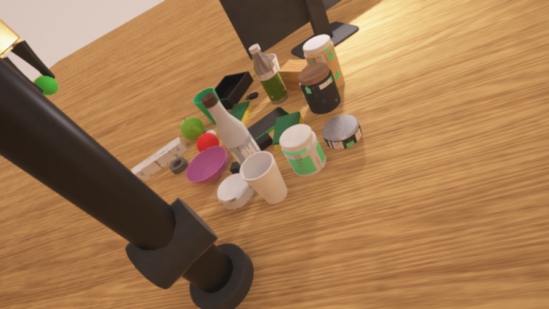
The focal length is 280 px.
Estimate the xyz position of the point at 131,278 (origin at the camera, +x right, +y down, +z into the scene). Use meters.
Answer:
(-0.321, 0.278, 0.633)

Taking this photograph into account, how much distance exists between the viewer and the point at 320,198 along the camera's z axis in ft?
1.842

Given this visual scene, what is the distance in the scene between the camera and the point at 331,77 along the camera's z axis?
27.11 inches

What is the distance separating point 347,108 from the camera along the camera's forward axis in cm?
71.9

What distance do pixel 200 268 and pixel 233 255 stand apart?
3.48 inches

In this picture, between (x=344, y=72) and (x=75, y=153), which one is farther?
(x=344, y=72)

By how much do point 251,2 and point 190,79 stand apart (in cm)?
63.1

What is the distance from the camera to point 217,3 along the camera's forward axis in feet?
8.029

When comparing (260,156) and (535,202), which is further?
(260,156)

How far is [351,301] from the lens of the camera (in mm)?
412

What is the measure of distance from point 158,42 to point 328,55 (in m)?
2.133

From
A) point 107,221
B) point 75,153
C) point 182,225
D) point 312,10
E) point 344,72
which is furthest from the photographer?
point 312,10

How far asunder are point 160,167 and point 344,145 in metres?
0.597

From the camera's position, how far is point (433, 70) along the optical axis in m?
0.679

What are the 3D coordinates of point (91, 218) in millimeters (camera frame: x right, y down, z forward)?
(-574, 201, 885)

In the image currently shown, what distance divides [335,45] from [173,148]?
0.643 metres

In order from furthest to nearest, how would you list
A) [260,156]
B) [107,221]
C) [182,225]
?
[260,156]
[182,225]
[107,221]

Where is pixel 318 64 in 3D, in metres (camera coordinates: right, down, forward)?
(0.110, -0.226, 0.710)

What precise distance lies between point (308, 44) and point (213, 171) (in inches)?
16.74

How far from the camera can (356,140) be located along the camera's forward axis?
2.019ft

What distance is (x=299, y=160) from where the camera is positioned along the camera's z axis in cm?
57.5

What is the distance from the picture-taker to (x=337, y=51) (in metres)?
0.949

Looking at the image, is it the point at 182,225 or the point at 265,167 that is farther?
the point at 265,167
